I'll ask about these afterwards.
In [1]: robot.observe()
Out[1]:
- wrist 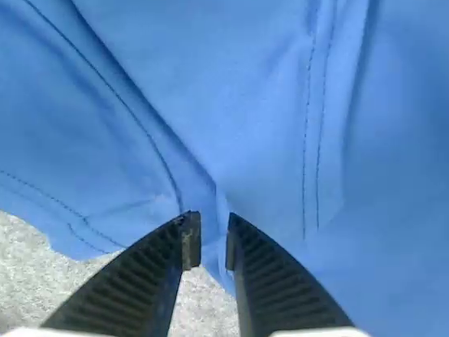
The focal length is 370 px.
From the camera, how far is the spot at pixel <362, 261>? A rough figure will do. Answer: About 175 mm.
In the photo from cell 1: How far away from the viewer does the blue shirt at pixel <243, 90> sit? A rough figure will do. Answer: About 136 mm.
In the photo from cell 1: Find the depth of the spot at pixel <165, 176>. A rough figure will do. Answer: About 155 mm.
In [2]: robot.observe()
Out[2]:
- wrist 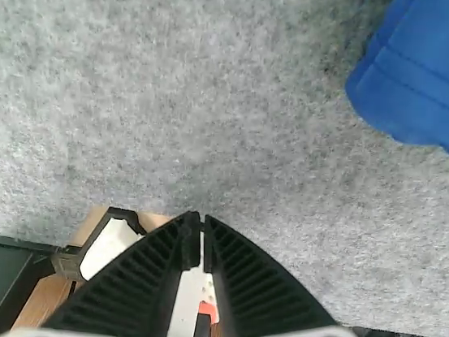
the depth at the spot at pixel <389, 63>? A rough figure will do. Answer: About 113 mm.
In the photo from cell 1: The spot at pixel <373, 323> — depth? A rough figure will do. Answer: About 196 mm.
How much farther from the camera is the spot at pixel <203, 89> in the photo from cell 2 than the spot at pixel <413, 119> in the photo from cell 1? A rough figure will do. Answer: 23 mm.
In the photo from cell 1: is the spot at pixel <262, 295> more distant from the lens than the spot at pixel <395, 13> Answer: Nope.
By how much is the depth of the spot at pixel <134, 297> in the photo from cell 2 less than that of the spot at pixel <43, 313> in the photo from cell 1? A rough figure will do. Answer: 138 mm.
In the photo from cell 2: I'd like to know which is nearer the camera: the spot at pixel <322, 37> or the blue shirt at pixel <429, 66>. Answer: The blue shirt at pixel <429, 66>.
